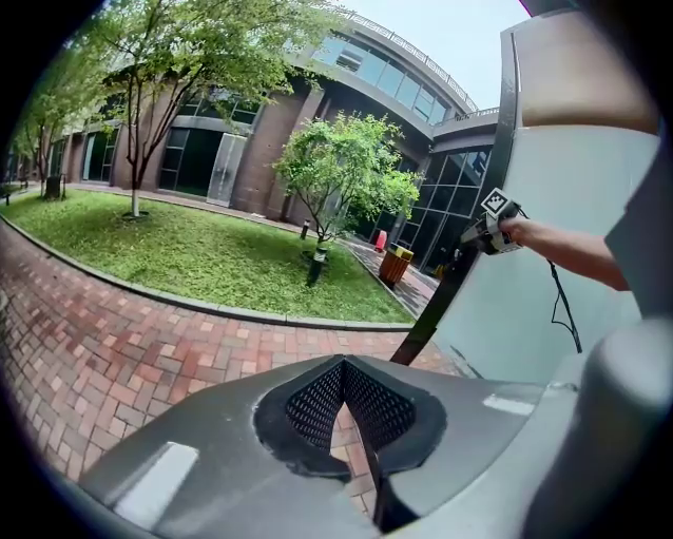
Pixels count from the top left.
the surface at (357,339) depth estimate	4.8ft
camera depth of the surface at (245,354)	3.1ft
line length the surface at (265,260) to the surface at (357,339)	5.7ft
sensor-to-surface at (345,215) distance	9.2ft
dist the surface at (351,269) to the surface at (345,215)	3.6ft
